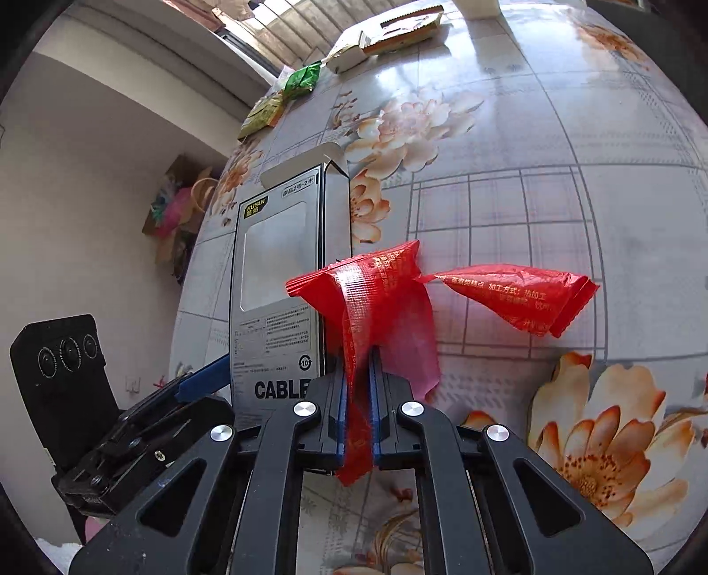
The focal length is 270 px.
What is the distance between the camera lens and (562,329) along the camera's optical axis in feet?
0.292

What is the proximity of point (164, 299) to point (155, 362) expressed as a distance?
37.1 cm

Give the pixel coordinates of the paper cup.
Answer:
(479, 9)

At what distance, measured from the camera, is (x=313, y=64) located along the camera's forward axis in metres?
0.305

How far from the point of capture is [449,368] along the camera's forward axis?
0.385 ft

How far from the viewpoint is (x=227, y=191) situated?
0.333 meters

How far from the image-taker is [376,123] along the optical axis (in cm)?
20.0

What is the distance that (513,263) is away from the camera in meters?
0.114

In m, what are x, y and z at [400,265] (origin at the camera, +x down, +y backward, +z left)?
(-0.011, -0.121, -0.017)

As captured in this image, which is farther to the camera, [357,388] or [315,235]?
[315,235]

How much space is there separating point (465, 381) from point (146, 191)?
5.505 feet

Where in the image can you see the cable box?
[279, 281]

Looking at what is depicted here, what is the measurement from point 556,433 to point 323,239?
150 mm

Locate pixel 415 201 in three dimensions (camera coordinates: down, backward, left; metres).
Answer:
(-0.054, -0.155, -0.033)

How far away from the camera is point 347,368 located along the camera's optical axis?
0.099 metres

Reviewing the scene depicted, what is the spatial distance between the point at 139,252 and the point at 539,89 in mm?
1641

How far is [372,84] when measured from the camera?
228mm

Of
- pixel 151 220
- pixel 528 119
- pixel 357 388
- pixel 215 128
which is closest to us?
pixel 357 388

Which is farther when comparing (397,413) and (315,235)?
(315,235)
